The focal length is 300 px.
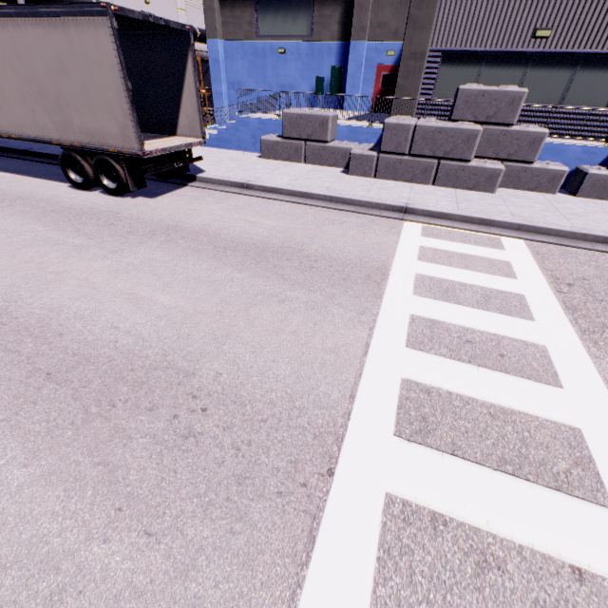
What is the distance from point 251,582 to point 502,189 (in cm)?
1250

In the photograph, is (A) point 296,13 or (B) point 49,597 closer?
(B) point 49,597

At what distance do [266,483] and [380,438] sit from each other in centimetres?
119

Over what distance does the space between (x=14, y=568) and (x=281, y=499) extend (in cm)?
191

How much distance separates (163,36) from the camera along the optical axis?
855 centimetres

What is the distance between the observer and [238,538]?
234cm

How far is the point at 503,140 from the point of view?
993cm

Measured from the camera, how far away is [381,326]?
452 centimetres

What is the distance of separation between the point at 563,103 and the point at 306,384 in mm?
14495

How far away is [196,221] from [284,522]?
6858 mm

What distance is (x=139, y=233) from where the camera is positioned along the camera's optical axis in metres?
6.86

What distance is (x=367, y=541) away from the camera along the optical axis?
236cm

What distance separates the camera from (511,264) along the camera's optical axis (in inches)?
251

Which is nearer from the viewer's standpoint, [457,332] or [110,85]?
[457,332]

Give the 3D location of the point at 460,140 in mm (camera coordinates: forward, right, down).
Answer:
(9508, 4888, -5125)

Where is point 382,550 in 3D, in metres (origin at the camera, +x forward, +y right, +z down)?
(2.31, 0.60, 1.88)

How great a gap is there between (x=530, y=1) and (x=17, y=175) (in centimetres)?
1794

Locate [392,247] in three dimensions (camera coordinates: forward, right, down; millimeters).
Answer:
(6824, 1994, -1269)

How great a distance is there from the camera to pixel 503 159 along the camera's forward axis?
10.2 m

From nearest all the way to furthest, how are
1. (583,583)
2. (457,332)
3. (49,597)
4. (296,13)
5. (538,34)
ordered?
(49,597) → (583,583) → (457,332) → (538,34) → (296,13)

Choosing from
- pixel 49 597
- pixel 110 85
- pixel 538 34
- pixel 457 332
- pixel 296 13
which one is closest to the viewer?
pixel 49 597

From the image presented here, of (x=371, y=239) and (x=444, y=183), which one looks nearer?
(x=371, y=239)

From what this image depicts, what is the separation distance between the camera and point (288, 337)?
13.9 ft
